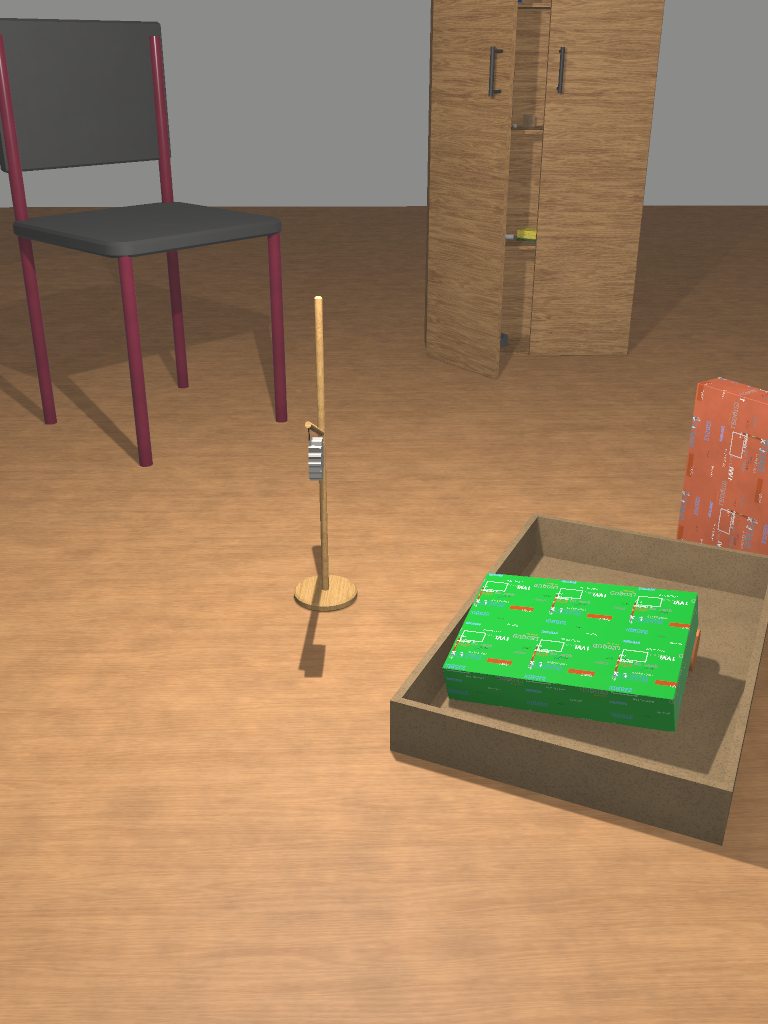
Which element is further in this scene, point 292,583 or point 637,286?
point 637,286

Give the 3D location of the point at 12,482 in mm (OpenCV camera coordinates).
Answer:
(-748, -59, 2029)

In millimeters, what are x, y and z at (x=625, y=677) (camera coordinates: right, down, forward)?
(298, 204, 1243)

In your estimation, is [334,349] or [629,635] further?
[334,349]

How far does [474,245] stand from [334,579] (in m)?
1.289

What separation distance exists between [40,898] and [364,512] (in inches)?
39.50

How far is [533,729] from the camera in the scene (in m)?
1.291

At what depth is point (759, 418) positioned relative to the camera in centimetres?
155.6

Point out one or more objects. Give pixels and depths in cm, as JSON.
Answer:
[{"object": "gear", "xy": [316, 459], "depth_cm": 129.8}]

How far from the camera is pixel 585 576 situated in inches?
65.62

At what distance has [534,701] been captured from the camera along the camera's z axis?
50.79 inches

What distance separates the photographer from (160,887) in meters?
1.050

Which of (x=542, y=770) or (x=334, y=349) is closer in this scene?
(x=542, y=770)

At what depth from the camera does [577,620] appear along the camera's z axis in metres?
1.345

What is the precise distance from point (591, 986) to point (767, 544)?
0.873m

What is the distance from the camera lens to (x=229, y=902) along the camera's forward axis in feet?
3.386

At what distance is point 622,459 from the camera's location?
84.70 inches

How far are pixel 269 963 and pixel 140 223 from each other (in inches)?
63.32
